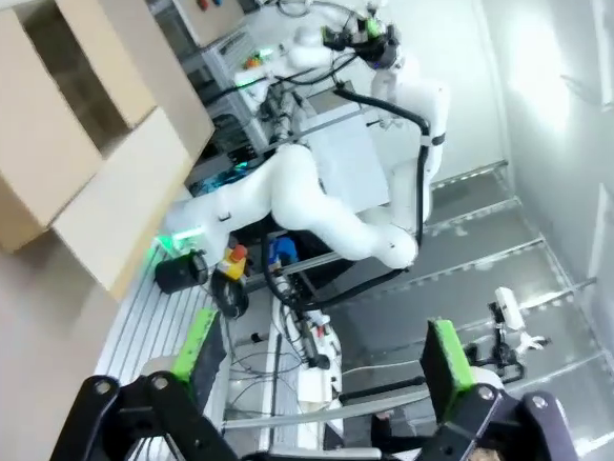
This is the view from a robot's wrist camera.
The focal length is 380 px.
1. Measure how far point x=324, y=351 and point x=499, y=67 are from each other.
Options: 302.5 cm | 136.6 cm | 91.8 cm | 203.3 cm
302.5 cm
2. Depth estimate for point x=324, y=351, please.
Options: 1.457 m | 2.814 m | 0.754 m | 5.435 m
1.457 m
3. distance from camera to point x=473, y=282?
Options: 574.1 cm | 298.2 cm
298.2 cm
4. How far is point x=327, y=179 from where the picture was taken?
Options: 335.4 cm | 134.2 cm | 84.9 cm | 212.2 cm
212.2 cm
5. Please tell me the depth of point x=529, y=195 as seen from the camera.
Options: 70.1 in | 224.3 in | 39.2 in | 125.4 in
125.4 in
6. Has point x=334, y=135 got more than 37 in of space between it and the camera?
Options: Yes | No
Yes
